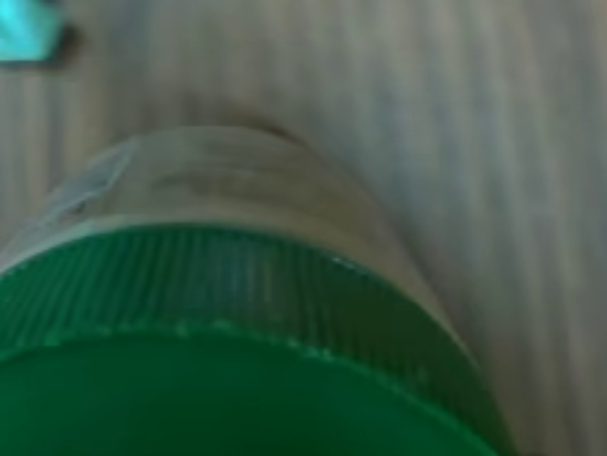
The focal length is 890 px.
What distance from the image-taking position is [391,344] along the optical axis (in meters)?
0.073

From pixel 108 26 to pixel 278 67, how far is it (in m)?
0.034

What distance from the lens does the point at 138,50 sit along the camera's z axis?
168 mm

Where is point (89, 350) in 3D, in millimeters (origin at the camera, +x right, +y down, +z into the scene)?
(-15, 9, 63)

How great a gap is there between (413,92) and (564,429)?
0.075m

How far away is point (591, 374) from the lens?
188 mm

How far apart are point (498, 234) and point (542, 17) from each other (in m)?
0.043

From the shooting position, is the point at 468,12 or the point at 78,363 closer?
the point at 78,363

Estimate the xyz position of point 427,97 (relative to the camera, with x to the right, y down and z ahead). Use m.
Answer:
(0.024, -0.026, 0.176)

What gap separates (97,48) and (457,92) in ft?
0.231

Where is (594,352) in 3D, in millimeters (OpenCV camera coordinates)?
(58, 25, 187)

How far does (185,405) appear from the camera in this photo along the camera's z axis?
0.065 m

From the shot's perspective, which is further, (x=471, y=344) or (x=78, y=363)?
(x=471, y=344)

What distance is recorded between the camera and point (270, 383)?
0.065 meters

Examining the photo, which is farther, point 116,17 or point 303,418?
point 116,17

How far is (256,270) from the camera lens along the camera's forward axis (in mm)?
76

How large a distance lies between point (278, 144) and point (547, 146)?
54 millimetres

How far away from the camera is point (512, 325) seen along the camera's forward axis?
0.606 feet

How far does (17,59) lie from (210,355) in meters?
0.105

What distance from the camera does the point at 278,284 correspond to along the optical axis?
75 millimetres

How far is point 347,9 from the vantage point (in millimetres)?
172
